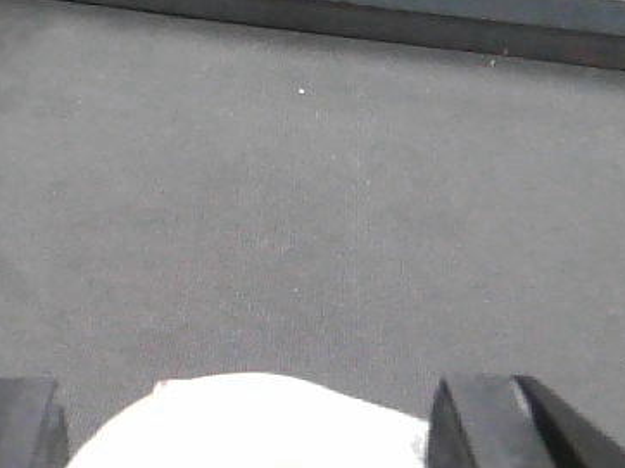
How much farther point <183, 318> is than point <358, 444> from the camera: 48.6 cm.
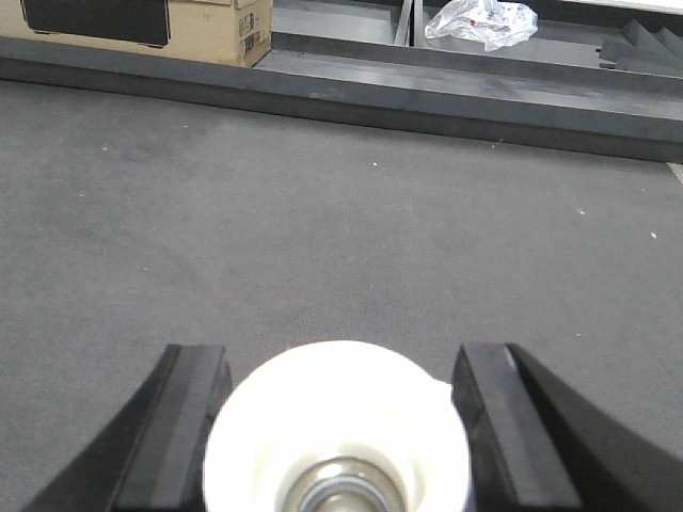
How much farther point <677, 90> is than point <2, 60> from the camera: 22.6 cm.
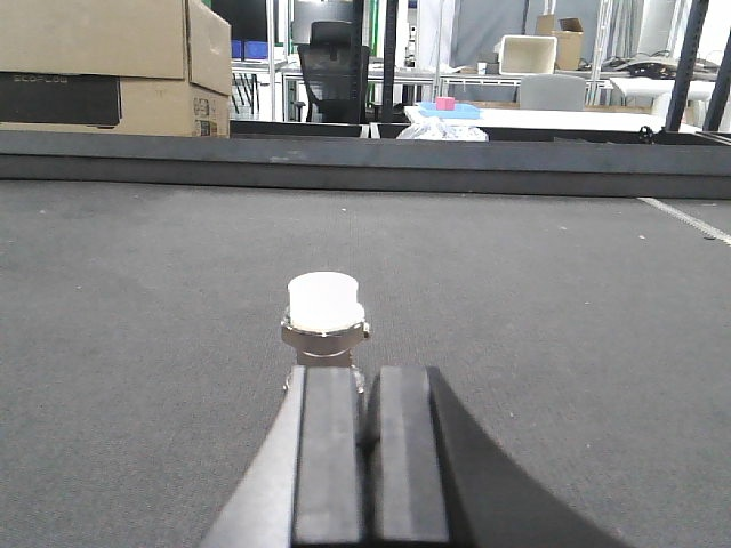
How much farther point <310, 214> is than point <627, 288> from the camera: 20.2 cm.
